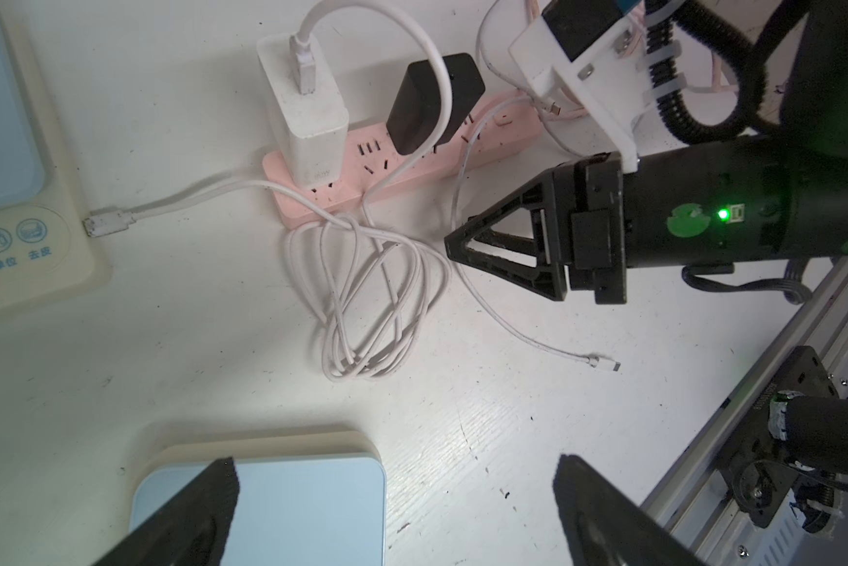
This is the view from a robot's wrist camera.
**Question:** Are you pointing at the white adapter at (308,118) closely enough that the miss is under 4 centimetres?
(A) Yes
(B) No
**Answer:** (B) No

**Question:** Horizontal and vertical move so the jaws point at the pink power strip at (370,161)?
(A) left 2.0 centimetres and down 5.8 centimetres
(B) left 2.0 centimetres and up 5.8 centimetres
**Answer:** (B) left 2.0 centimetres and up 5.8 centimetres

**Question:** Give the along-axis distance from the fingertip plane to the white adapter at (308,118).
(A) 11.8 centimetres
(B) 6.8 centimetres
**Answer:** (A) 11.8 centimetres

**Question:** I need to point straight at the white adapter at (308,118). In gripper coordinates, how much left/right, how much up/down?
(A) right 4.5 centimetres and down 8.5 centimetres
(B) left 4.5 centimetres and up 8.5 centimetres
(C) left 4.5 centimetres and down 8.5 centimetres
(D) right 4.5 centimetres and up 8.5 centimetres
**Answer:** (B) left 4.5 centimetres and up 8.5 centimetres

